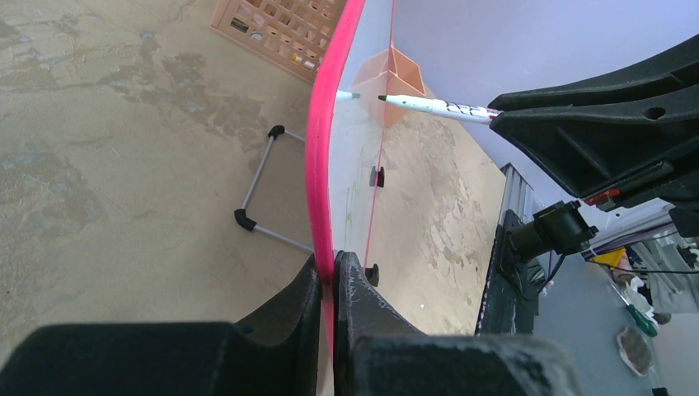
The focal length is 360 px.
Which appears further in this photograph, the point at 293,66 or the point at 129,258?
the point at 293,66

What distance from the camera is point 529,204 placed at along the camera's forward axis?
0.860 metres

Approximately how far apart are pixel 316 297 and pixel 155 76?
380 mm

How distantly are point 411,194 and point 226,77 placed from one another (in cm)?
32.0

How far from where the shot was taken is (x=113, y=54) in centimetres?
35.7

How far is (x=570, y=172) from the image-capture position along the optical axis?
231 millimetres

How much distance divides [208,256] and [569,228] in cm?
55.2

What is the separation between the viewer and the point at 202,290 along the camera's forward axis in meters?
0.301

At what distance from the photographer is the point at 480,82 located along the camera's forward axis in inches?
32.85

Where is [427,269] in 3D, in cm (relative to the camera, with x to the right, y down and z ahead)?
(10.4, 9.7, 50.6)

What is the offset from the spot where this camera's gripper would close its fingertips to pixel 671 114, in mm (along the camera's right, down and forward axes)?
(174, -71, 36)

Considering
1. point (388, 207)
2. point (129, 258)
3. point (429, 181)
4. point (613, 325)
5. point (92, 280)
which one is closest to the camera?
point (92, 280)

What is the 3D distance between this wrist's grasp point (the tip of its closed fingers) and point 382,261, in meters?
0.314

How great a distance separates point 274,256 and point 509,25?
71.3 centimetres

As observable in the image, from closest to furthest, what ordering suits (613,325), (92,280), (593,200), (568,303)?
(593,200), (92,280), (568,303), (613,325)

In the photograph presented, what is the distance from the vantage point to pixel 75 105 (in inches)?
12.18

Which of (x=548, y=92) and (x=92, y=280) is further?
(x=92, y=280)

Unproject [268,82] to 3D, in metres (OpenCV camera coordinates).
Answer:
(-0.119, -0.163, 0.486)

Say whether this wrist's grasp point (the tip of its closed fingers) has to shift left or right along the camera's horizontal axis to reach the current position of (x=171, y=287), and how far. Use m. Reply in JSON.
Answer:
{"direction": "left", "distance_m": 0.142}

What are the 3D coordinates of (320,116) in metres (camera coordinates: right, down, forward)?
(-0.009, -0.022, 0.090)

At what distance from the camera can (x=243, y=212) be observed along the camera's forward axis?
1.174ft

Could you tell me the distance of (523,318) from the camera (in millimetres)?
584

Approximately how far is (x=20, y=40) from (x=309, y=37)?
31.0 cm

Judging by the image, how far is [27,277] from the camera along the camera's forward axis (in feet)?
0.773

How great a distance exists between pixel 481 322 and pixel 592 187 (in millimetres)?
346

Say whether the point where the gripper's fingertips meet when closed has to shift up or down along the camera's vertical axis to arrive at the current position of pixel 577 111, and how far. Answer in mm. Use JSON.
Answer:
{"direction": "up", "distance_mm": 77}

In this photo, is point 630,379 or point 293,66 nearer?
point 293,66
